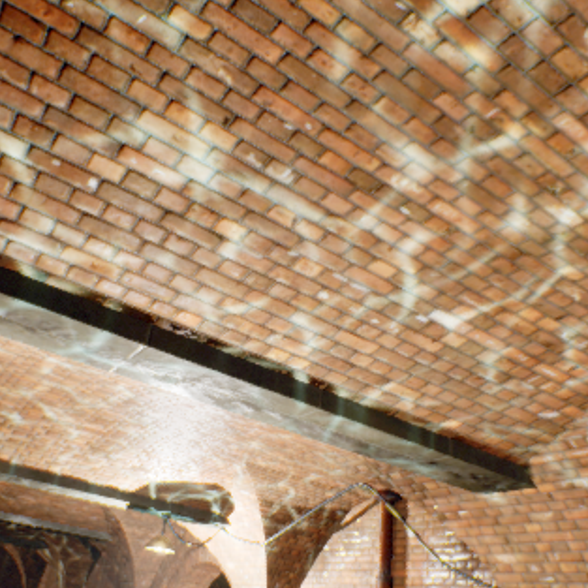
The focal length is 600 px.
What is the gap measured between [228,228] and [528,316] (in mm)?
1783

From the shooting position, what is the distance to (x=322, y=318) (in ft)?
11.3

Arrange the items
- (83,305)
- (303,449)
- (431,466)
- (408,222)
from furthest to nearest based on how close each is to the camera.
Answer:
(303,449) > (431,466) > (83,305) > (408,222)

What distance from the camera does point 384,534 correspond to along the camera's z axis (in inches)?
289

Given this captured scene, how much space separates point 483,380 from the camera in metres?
3.98

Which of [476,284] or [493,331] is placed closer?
[476,284]

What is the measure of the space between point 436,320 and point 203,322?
1.33 metres

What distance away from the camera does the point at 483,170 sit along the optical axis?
262 centimetres

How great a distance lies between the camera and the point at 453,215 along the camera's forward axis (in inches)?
112

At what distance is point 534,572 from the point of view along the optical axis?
5.22 meters

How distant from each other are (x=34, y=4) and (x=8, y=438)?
5.83 metres

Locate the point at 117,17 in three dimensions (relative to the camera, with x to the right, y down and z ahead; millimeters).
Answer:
(-607, -920, 2127)

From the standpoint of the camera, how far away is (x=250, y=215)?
284cm

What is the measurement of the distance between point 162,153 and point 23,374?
11.9 ft

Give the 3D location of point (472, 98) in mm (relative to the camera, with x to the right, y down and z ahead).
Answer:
(642, -693, 2327)

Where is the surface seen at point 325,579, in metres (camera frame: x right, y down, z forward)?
(0.44, 4.04, 8.08)

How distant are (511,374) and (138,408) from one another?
3.55m

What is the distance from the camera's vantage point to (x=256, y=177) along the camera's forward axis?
2672 millimetres

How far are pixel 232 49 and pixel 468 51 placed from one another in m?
0.81

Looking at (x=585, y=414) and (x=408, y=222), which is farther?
(x=585, y=414)

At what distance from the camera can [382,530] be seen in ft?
24.2

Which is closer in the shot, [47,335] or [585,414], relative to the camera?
[47,335]

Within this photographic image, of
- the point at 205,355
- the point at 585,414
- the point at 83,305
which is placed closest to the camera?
the point at 83,305
